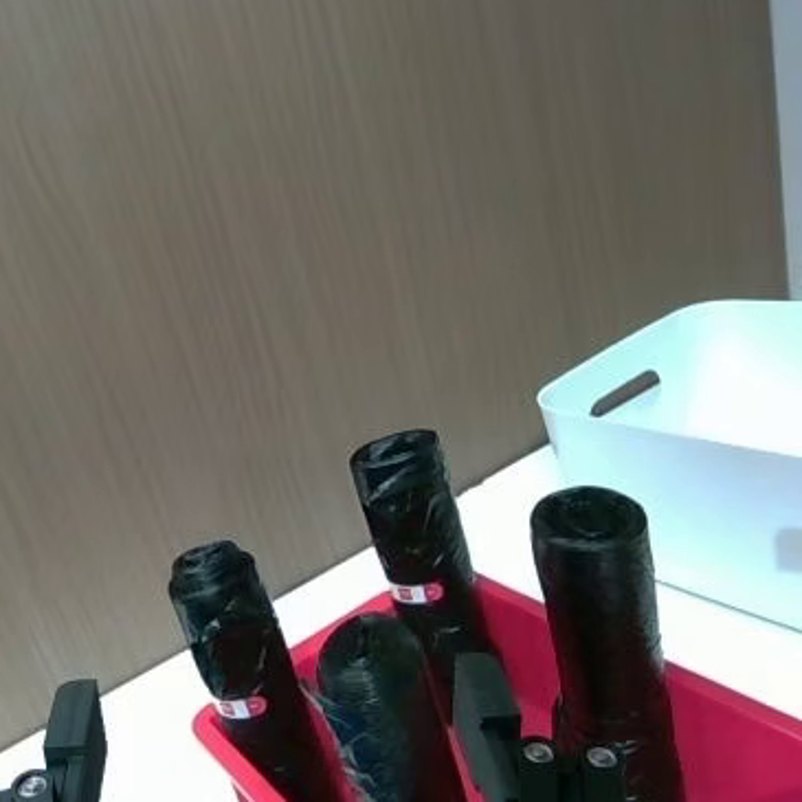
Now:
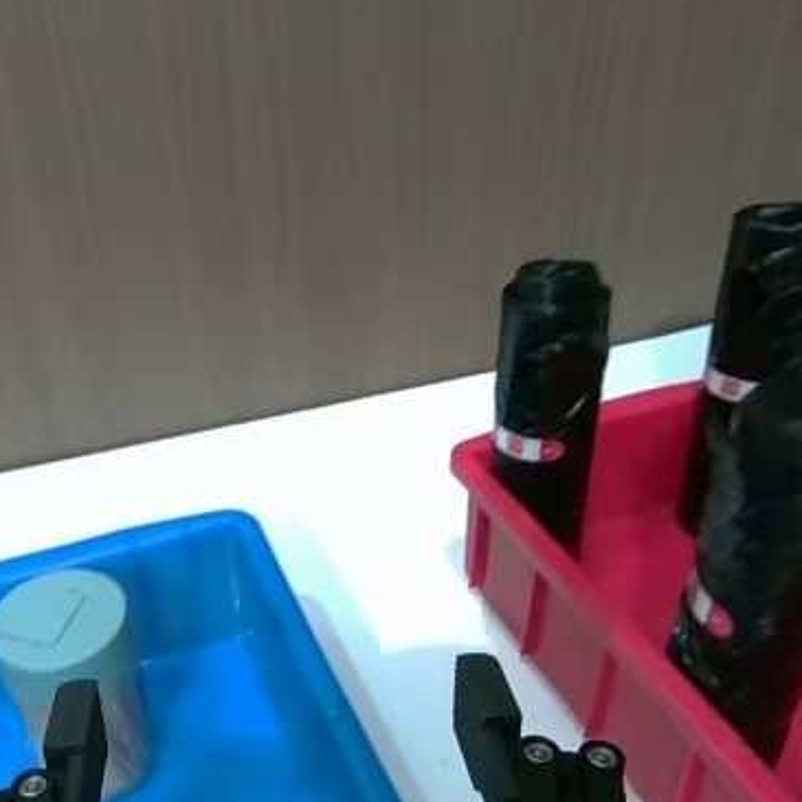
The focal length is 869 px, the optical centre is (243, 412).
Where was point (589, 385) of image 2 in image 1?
[264, 638]
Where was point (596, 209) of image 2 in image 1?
[304, 443]
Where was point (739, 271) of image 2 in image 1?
[364, 505]
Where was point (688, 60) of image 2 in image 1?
[331, 310]
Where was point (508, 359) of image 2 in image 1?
[190, 640]
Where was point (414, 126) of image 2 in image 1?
[115, 429]
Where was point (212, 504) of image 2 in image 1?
out of view
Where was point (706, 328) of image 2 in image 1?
hidden
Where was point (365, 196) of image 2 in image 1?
[93, 497]
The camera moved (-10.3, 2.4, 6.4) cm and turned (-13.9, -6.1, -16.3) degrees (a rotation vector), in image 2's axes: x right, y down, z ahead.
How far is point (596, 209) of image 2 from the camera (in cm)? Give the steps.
In image 1: (304, 443)
Lens distortion: small
Corrected for the turn = (304, 443) rotated by (13.9, 6.1, 16.3) degrees = (418, 261)
Shift in x = 418 - 596 = -178 px
Pixels from centre = 418 - 243 = 175 px
Depth = (focal length * move right - pixels from centre * move ahead) / shift = (869 * (-10.3) - 175 * 6.4) / (-178) = (-8950.7 - 1120) / (-178) = -10070.7 / (-178) = 56.6 cm
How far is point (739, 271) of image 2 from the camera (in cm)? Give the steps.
In image 1: (364, 505)
Lens distortion: small
Corrected for the turn = (364, 505) rotated by (13.9, 6.1, 16.3) degrees = (457, 340)
Shift in x = 457 - 739 = -282 px
Pixels from centre = 457 - 243 = 214 px
Depth = (focal length * move right - pixels from centre * move ahead) / shift = (869 * (-10.3) - 214 * 6.4) / (-282) = (-8950.7 - 1369.6) / (-282) = -10320.3 / (-282) = 36.6 cm
